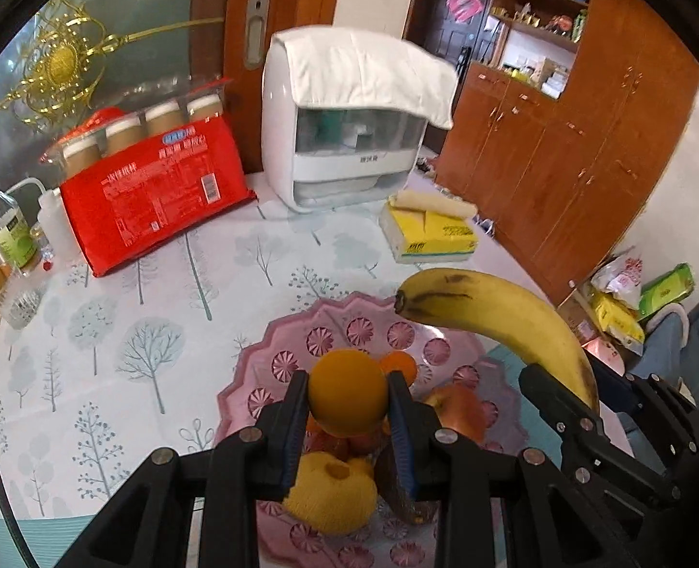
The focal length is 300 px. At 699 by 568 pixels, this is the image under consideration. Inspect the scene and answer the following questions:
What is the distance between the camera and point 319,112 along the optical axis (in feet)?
1.150

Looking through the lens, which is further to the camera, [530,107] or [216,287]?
[530,107]

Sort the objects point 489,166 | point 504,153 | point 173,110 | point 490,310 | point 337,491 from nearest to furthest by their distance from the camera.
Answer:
1. point 490,310
2. point 337,491
3. point 173,110
4. point 504,153
5. point 489,166

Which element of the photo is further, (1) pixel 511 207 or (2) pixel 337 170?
(1) pixel 511 207

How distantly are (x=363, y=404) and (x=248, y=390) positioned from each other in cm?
15.9

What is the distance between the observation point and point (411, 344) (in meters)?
0.303

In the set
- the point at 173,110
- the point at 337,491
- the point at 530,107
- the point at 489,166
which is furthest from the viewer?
the point at 489,166

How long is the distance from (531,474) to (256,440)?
0.249 feet

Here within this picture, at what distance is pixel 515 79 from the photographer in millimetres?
1284

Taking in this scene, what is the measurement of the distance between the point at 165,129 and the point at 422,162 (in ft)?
7.518

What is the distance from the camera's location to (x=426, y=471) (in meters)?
0.067

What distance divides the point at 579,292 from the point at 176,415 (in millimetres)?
1730

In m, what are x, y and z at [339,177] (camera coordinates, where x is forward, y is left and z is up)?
(0.434, 0.015, 0.163)

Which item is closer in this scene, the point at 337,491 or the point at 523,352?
the point at 523,352

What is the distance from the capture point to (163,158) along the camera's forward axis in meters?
0.324

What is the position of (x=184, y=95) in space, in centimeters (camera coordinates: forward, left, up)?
(32.9, 24.4, 29.1)

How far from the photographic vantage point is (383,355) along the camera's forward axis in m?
0.302

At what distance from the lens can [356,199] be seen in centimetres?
51.5

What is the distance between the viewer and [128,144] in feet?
0.942

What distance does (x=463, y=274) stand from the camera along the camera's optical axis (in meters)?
0.128

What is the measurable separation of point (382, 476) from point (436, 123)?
1.610 feet

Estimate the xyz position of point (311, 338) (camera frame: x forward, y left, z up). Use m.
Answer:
(0.278, 0.037, -0.052)

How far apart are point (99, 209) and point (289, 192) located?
0.939ft
